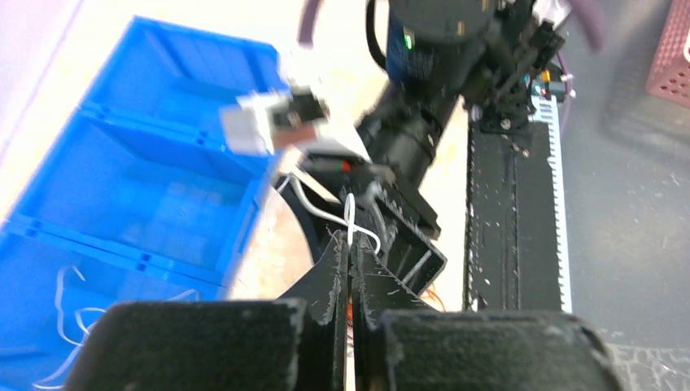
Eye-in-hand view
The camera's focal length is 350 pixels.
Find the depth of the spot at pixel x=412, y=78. I'd say 0.218 meters.
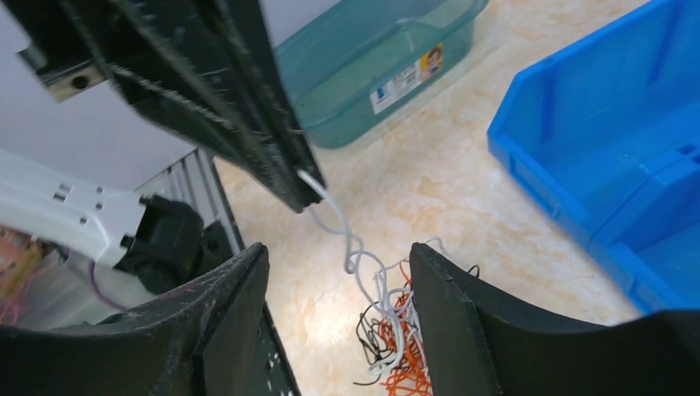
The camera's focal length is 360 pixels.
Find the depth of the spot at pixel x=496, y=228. I'd say 0.380 meters.
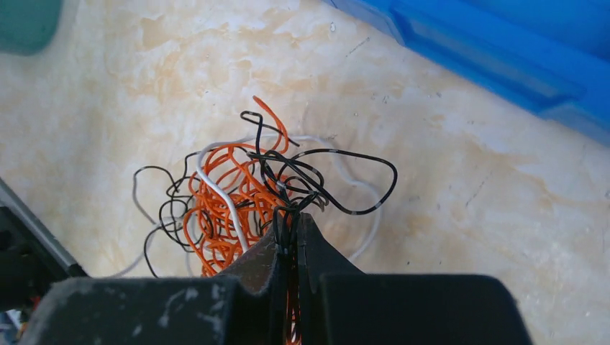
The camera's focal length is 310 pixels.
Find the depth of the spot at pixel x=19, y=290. I'd say 0.315 meters.
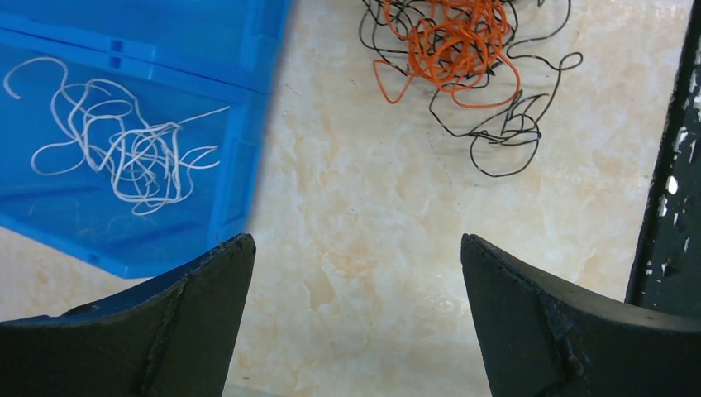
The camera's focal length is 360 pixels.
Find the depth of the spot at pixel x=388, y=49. I'd say 0.292 meters.
